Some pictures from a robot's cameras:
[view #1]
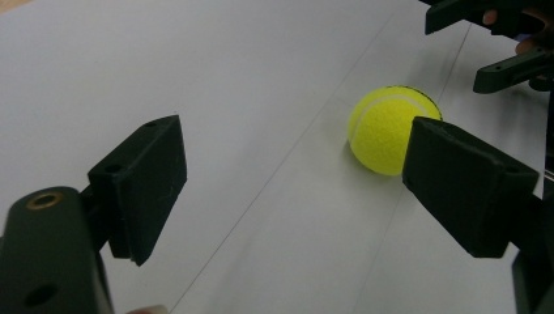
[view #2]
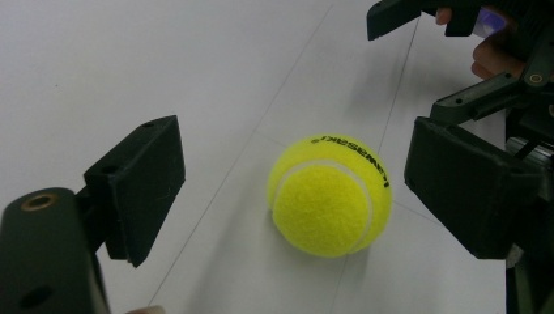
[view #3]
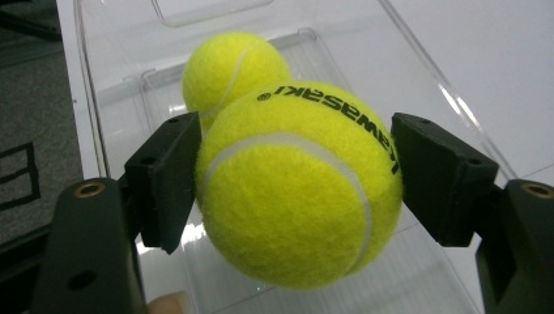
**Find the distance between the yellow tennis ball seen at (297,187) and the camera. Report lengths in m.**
0.074

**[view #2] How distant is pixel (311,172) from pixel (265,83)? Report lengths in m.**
0.125

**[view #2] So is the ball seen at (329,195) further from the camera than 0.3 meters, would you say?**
No

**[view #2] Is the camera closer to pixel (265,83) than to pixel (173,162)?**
No

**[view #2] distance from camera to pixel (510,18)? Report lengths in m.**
0.190

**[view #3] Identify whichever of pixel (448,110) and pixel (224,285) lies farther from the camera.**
pixel (448,110)

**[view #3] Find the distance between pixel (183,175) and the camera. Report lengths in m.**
0.088

